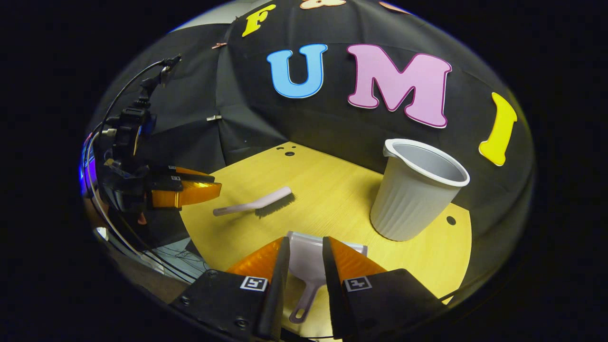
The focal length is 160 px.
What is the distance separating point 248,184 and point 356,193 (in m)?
0.378

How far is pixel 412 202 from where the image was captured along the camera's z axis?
0.231m

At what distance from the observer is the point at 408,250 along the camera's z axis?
28.0 centimetres

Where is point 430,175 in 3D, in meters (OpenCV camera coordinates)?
(0.192, 0.000, 0.177)

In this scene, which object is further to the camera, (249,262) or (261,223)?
(261,223)

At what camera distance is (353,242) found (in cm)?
32.1

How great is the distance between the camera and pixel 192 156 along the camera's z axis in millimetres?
716

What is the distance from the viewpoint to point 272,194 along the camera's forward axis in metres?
0.386

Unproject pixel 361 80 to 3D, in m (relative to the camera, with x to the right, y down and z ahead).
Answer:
(0.176, -0.336, 0.369)

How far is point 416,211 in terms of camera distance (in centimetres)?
23.1

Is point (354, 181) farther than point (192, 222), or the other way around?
point (354, 181)

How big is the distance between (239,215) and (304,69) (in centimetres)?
61.5

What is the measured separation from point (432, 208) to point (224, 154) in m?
1.024

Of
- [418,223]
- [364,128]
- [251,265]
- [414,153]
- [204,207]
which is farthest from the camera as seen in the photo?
[364,128]

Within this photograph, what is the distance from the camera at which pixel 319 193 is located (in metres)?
0.490

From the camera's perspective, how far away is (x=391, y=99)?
1.162 ft

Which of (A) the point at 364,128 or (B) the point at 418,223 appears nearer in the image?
(B) the point at 418,223

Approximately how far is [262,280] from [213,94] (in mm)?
912

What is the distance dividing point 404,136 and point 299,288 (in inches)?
21.61

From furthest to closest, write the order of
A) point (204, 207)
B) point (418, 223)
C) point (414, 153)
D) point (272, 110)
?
point (272, 110) > point (204, 207) > point (414, 153) > point (418, 223)

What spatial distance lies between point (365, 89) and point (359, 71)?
0.232ft

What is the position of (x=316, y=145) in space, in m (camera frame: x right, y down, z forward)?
(0.054, -0.164, 0.728)

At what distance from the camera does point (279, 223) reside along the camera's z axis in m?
0.370
